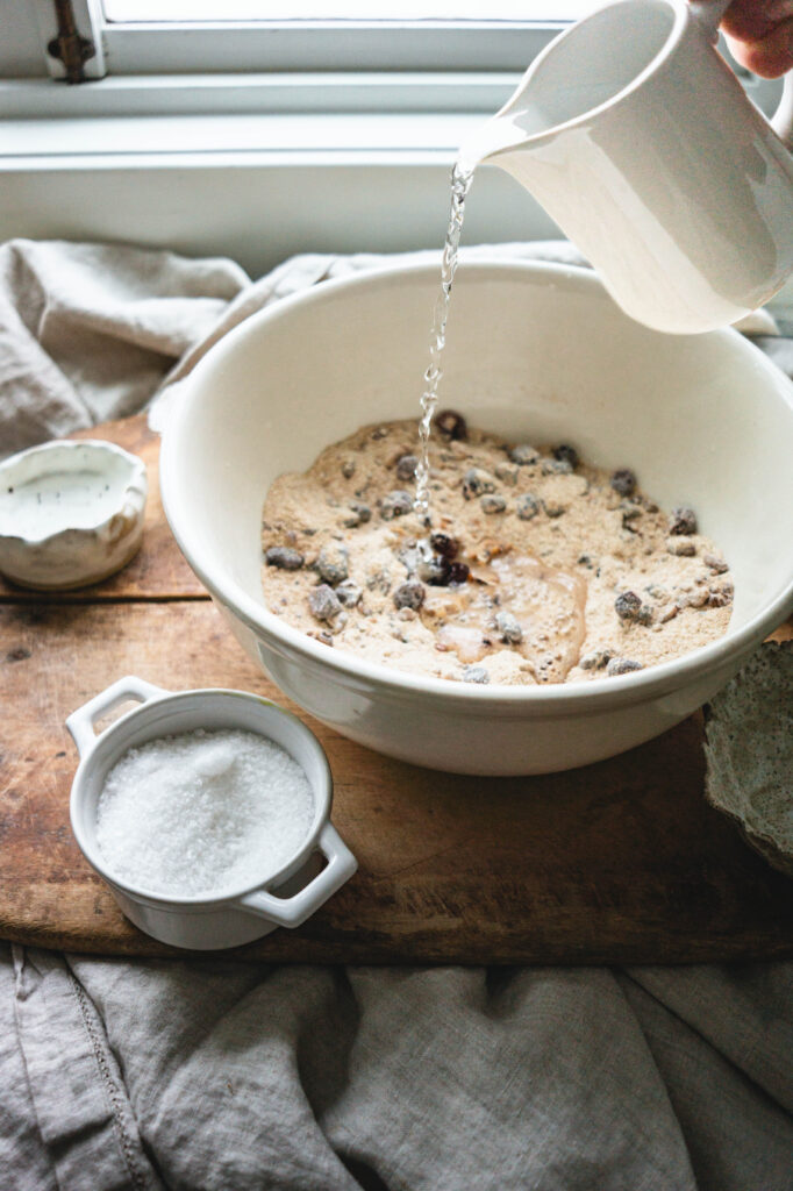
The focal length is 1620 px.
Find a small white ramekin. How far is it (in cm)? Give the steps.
Location: (229, 904)
Opposite edges: (105, 692), (300, 924)
Span in the image = sqrt((300 - 105)**2 + (924 - 692)**2) = 303 px
Real span ~ 12.0 cm
Depth = focal length * real span / span in the image = 1620 * 12.0 / 303 = 64.2 cm
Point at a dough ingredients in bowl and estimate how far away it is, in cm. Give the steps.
Location: (487, 560)
Opposite edges: (262, 528), (730, 596)
Span in the image = sqrt((730 - 262)**2 + (596 - 528)**2) = 473 px
Real span ~ 22.4 cm
Depth = focal length * real span / span in the image = 1620 * 22.4 / 473 = 76.7 cm
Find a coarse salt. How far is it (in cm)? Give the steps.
Location: (204, 812)
Opposite edges: (97, 829), (311, 796)
Span in the image = sqrt((311 - 97)**2 + (829 - 796)**2) = 217 px
Real span ~ 8.6 cm
Depth = focal length * real span / span in the image = 1620 * 8.6 / 217 = 64.2 cm
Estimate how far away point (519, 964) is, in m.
0.66
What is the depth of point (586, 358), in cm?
81.8
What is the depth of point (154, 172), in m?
0.93
